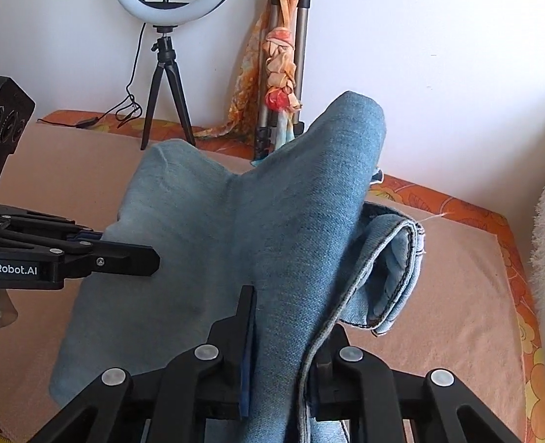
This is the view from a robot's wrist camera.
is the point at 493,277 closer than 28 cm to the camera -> no
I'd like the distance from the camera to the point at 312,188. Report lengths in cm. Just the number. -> 11.3
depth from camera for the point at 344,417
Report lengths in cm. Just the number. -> 6.9
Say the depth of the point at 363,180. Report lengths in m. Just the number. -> 0.113
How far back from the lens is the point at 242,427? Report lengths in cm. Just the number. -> 7.6
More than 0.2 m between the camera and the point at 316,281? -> no
